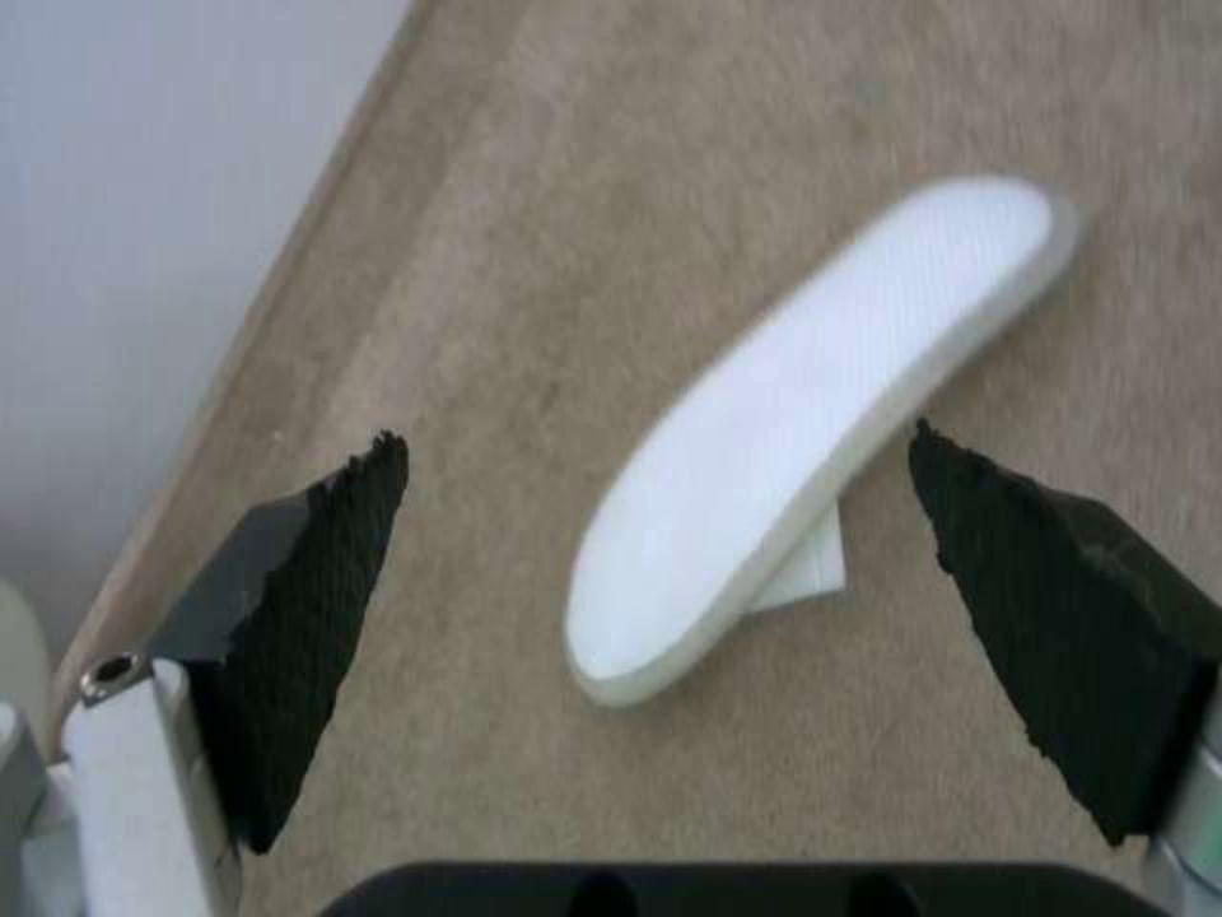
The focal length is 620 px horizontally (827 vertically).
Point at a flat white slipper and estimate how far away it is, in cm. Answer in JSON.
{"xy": [816, 419], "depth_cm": 25.2}
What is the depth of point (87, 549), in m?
0.49
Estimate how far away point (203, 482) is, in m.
0.53
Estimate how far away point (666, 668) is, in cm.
25.5
